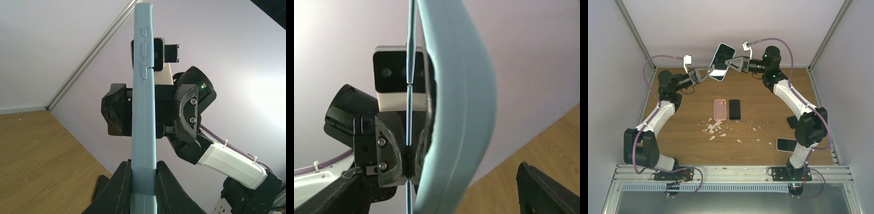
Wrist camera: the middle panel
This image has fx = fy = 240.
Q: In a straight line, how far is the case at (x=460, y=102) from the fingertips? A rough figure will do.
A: 0.06 metres.
